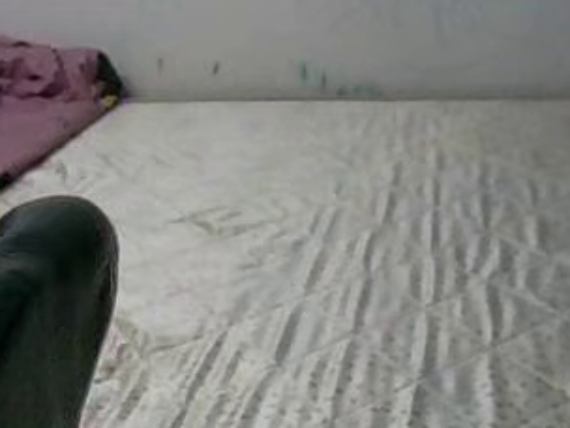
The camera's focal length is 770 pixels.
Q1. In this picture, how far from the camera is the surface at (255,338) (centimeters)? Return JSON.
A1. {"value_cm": 79.0}

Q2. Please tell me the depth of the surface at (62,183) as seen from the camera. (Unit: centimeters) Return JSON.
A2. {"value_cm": 122.8}

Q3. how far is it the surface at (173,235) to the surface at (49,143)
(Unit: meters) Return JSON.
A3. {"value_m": 0.453}

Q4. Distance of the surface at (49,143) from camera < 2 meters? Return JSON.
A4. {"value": true}

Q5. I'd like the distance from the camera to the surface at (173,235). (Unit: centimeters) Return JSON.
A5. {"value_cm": 101.6}

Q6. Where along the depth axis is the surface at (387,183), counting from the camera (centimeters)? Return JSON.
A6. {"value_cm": 111.4}

